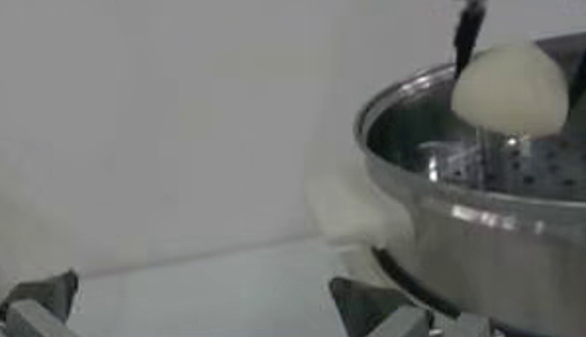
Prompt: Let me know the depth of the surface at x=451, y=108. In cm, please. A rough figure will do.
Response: about 51 centimeters

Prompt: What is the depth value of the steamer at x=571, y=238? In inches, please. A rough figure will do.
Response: about 11 inches

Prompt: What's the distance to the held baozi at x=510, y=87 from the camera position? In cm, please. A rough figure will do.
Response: about 44 centimeters

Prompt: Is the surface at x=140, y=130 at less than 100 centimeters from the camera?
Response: yes

